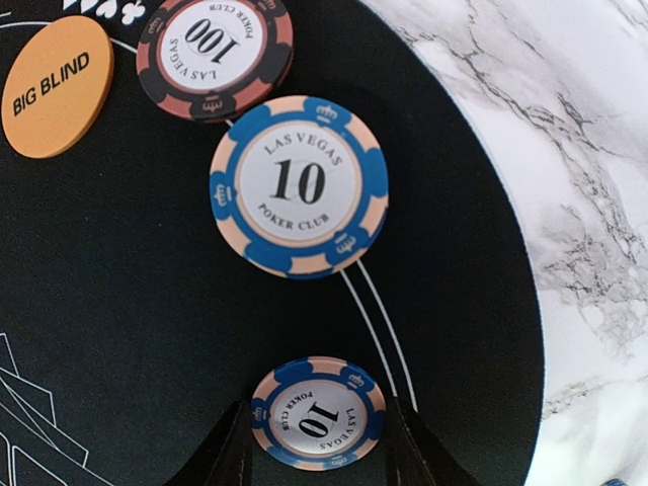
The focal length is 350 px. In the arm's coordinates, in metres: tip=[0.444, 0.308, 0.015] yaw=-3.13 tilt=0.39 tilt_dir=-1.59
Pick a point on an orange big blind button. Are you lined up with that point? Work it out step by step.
Orange big blind button: at (57, 86)
Spot straight below the gripper: (319, 417)
Gap right in the image ≈ -0.081 m
Gap up in the image ≈ 0.101 m
Image right, in the arm's axes = (cos(yaw), sin(yaw)) = (cos(-3.13), sin(-3.13)) = (-1.000, -0.012)
Image up, in the arm's axes = (-sin(yaw), cos(yaw)) = (0.012, -1.000)
Move = gap right × image right + gap up × image up = -0.081 × (-1.000, -0.012) + 0.101 × (0.012, -1.000) = (0.082, -0.100) m
New position = tip + move = (0.444, 0.308) + (0.082, -0.100) = (0.526, 0.208) m
Distance to move = √(0.082² + (-0.100)²) = 0.129 m
Lined up (within 0.02 m)? 0.129 ≥ 0.02, so no
